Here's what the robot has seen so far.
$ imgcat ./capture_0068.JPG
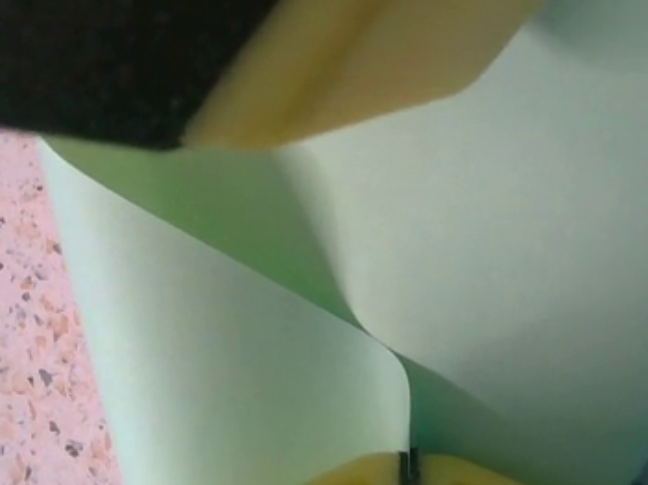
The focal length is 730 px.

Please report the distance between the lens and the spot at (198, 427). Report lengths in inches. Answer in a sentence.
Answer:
The camera sees the spot at (198, 427) at a depth of 4.3in.
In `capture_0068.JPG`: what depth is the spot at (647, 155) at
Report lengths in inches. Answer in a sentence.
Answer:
Seen from the camera, the spot at (647, 155) lies at a depth of 3.0in.
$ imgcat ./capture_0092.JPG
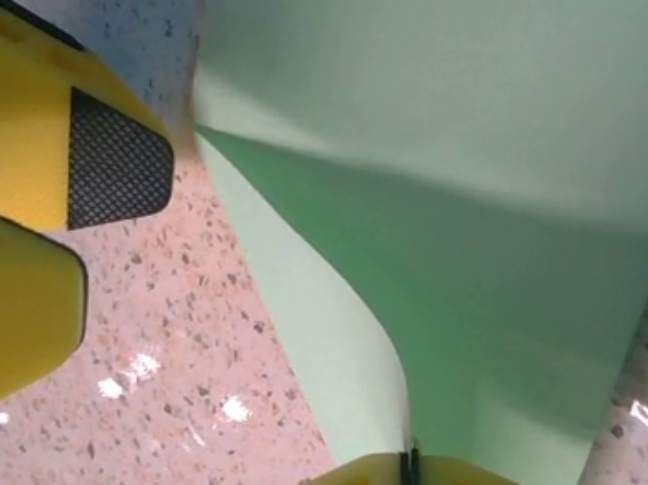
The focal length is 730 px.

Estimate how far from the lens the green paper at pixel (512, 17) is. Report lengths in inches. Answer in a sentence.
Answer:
From the viewpoint of this photo, the green paper at pixel (512, 17) is 4.2in away.
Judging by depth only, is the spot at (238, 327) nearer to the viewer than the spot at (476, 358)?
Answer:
No
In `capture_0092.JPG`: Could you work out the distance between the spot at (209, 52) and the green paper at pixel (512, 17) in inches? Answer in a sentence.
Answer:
Between the spot at (209, 52) and the green paper at pixel (512, 17), the distance is 2.8in.
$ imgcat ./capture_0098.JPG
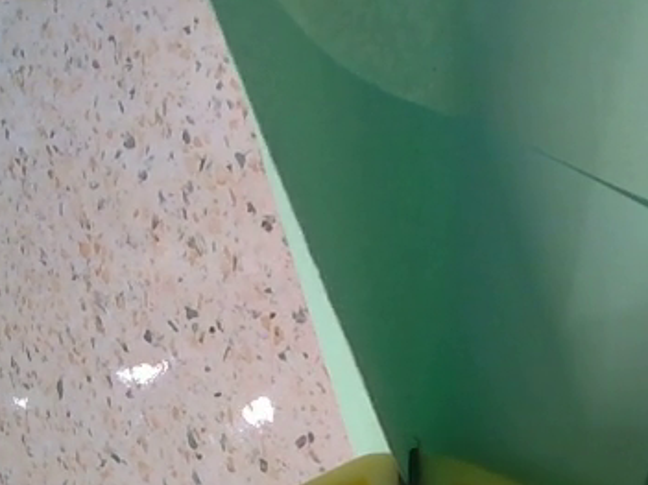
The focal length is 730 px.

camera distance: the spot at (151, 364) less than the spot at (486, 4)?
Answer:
No
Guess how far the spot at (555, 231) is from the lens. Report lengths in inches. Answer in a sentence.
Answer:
The camera's distance to the spot at (555, 231) comes out to 3.2in.
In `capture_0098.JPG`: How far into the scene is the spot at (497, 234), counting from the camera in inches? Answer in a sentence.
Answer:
The spot at (497, 234) appears at a camera distance of 3.4in.
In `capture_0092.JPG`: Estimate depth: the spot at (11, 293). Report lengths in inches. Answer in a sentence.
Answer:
The depth of the spot at (11, 293) is 3.5in.
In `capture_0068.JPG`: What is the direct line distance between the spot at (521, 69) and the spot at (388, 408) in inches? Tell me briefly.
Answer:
Straight-line distance, the spot at (521, 69) to the spot at (388, 408): 1.8in.
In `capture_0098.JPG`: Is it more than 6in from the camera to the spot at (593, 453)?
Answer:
No
